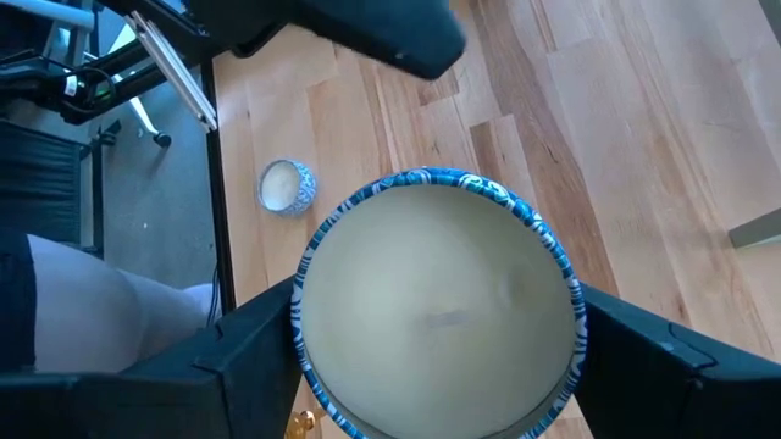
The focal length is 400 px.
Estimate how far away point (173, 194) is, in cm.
175.6
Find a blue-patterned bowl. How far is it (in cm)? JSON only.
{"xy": [465, 181], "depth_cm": 8.0}
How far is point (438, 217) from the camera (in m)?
0.09
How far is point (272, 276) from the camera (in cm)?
46.5
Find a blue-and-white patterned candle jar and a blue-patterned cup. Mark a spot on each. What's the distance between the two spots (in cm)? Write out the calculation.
Blue-and-white patterned candle jar: at (286, 182), depth ≈ 44.2 cm
Blue-patterned cup: at (489, 337), depth ≈ 8.8 cm
Gap across the image ≈ 16.1 cm
Depth gap = 44.2 - 8.8 = 35.4 cm
Total distance = √(gap across the image² + depth gap²) = √(16.1² + 35.4²) = 38.9 cm
